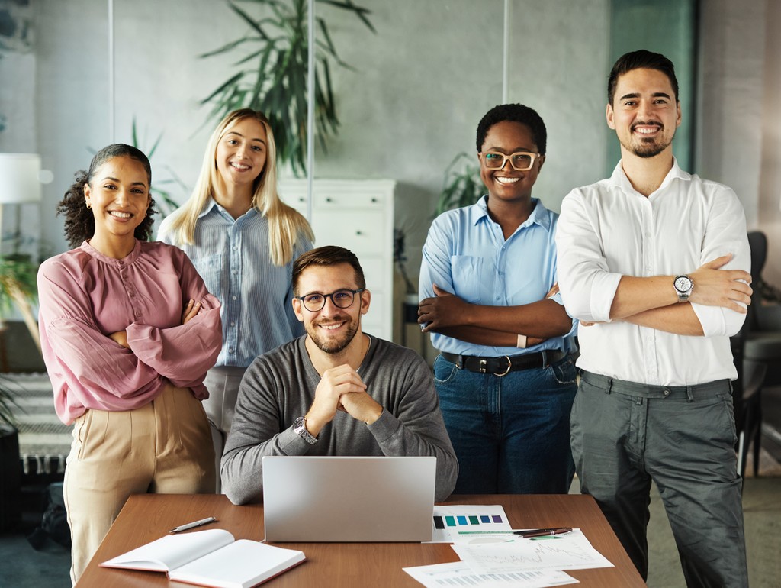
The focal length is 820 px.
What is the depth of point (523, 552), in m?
1.666
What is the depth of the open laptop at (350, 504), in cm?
168.6
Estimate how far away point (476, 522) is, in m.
1.844
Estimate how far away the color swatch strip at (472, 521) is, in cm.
184.7
